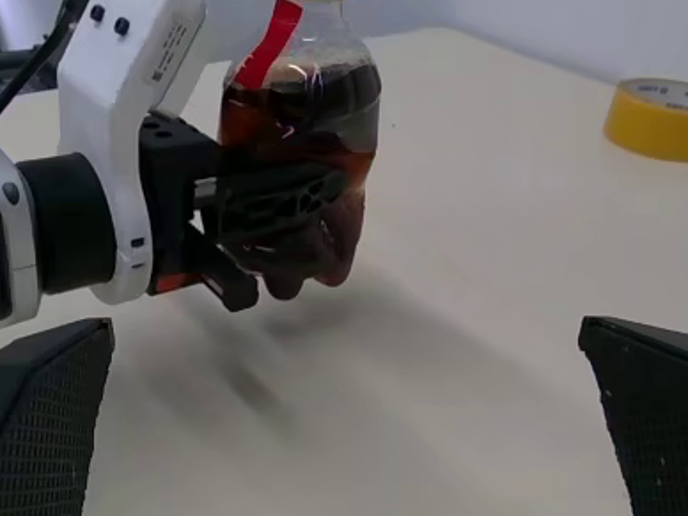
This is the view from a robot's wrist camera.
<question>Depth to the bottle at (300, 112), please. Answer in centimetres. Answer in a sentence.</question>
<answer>In camera coordinates, the bottle at (300, 112) has a depth of 28.6 centimetres.</answer>
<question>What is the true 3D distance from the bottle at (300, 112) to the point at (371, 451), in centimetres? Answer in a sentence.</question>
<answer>The point at (371, 451) lies at a distance from the bottle at (300, 112) of about 14.2 centimetres.</answer>
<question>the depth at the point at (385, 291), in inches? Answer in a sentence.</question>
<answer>Along the camera's viewing axis, the point at (385, 291) is 15.5 inches out.</answer>
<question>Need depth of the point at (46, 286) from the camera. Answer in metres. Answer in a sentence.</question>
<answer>From the viewpoint of this photo, the point at (46, 286) is 0.248 metres away.</answer>
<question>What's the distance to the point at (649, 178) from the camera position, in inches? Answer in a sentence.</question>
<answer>The point at (649, 178) appears at a camera distance of 22.3 inches.</answer>
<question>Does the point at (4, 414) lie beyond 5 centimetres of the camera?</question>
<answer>yep</answer>
